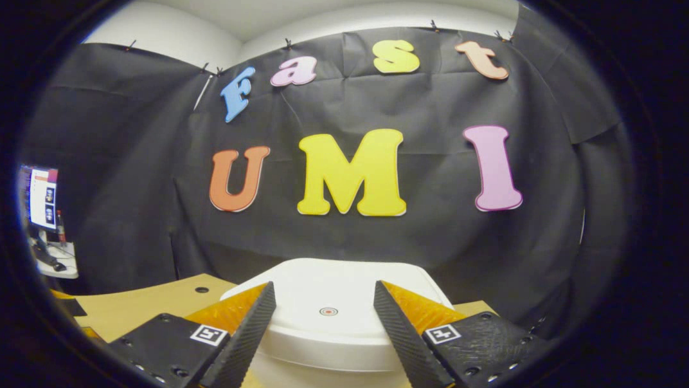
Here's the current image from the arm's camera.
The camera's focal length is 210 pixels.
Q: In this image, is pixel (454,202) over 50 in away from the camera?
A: nope
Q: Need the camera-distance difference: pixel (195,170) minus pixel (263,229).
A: 4.7 in
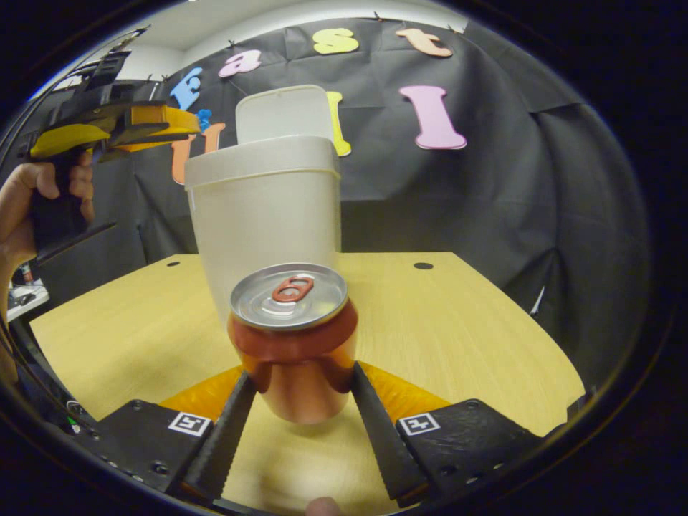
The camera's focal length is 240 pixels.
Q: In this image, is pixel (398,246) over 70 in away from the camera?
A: nope
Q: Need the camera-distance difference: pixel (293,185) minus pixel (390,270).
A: -13.3 in
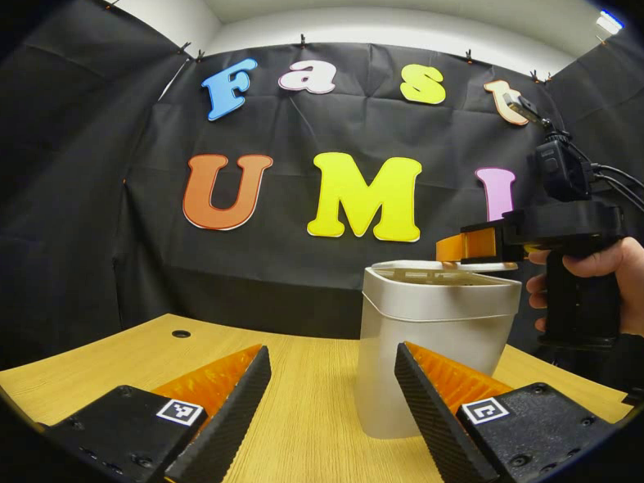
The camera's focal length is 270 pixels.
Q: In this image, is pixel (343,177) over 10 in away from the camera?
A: yep
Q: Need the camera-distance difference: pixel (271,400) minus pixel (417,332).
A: 4.8 in
